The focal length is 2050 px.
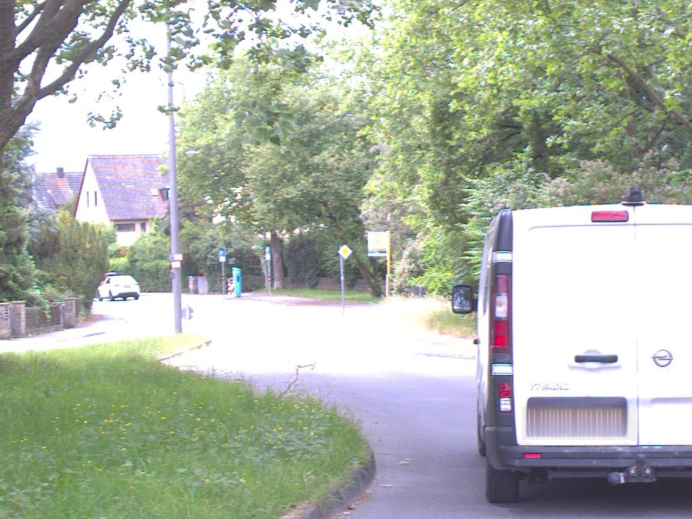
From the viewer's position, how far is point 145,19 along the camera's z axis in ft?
108

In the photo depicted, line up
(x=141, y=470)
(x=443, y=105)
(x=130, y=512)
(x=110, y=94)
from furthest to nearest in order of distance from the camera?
(x=443, y=105) → (x=110, y=94) → (x=141, y=470) → (x=130, y=512)

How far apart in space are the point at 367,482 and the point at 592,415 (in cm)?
192

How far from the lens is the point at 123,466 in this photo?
1244 cm

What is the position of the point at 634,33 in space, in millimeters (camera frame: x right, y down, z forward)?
(4907, -3826, 35015)

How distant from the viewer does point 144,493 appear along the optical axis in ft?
38.2

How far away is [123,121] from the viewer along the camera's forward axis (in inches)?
1299

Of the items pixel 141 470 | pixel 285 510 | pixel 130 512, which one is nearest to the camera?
pixel 130 512

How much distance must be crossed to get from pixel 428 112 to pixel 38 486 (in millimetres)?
43521

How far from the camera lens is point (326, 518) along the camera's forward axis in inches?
477

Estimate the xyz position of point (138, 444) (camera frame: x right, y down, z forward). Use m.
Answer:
(-1.48, 1.32, 14.67)

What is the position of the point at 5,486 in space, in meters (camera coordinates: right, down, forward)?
(-2.00, 1.33, 12.04)

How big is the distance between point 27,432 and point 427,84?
38.5m

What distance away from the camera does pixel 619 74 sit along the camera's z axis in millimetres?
38109

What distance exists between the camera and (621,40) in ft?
115

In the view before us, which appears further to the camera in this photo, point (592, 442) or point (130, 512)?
point (592, 442)

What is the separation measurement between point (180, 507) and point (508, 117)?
37.5 meters

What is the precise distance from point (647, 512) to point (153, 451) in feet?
12.0

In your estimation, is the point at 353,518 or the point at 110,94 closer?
the point at 353,518

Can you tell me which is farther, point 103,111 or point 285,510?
point 103,111

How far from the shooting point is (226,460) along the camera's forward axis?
13.2 m

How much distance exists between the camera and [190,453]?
14.3 metres

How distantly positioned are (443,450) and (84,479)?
19.1 ft
